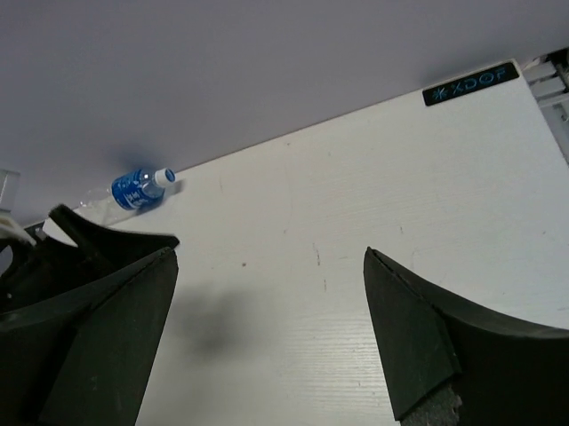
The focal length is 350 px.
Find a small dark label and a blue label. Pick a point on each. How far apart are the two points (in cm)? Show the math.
Small dark label: at (502, 73), depth ≈ 43.5 cm
Blue label: at (129, 195), depth ≈ 61.7 cm
Offset across the image ≈ 57.1 cm
Depth offset = 61.7 - 43.5 = 18.2 cm
Straight-line distance = √(offset across the image² + depth offset²) = √(57.1² + 18.2²) = 59.9 cm
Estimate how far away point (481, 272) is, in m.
0.34
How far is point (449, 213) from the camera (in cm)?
38.5
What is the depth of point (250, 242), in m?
0.50
